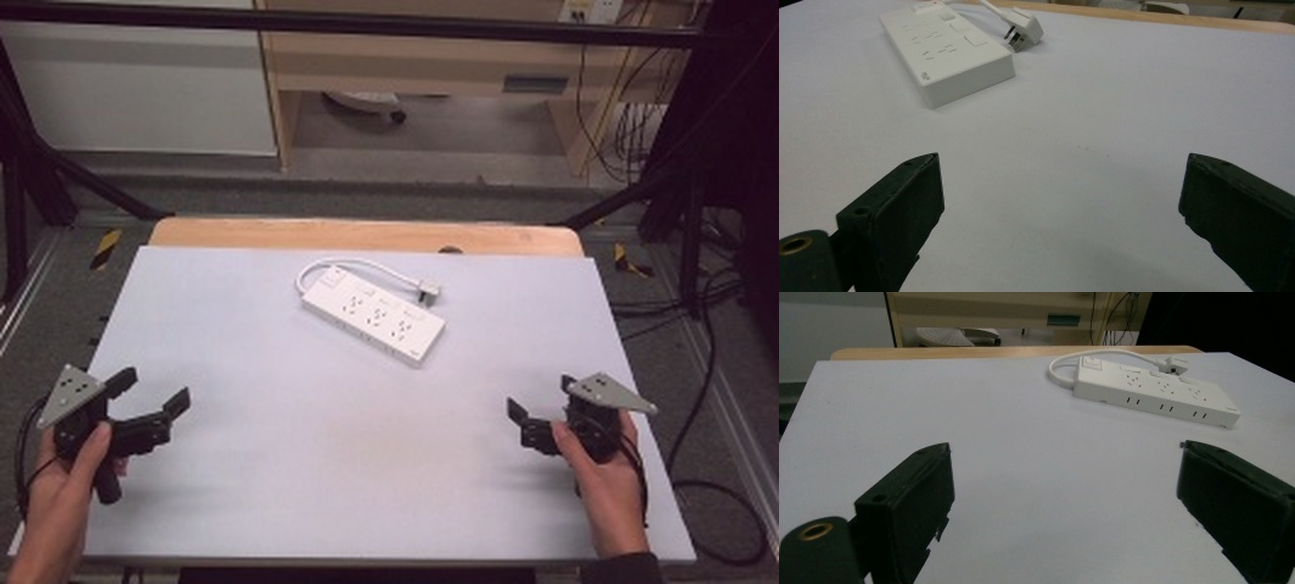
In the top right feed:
Question: What's the front-to-back distance from the surface at (x=1090, y=198) to the surface at (x=1133, y=98), relative to the camera?
A) 1.8 cm
B) 12.0 cm
C) 6.4 cm
D) 3.4 cm
Answer: C)

Question: What is the depth value of the power strip at (x=946, y=52)?
A) 25.2 cm
B) 36.6 cm
Answer: A)

Question: Which object, the surface at (x=1131, y=260) or the surface at (x=1258, y=231), has more distance to the camera?
A) the surface at (x=1258, y=231)
B) the surface at (x=1131, y=260)
Answer: B)

Question: how far away is the surface at (x=1211, y=136) from the camera in this shot
A) 33.9 cm
B) 18.3 cm
C) 62.9 cm
Answer: B)

Question: Can you tell if the surface at (x=1233, y=255) is closer to the camera than the surface at (x=1158, y=43)?
A) No
B) Yes
Answer: B)

Question: Checking: how far is the power strip at (x=946, y=52) from the surface at (x=1133, y=98)?
A) 17.8 cm
B) 4.7 cm
C) 7.4 cm
D) 11.4 cm
Answer: A)

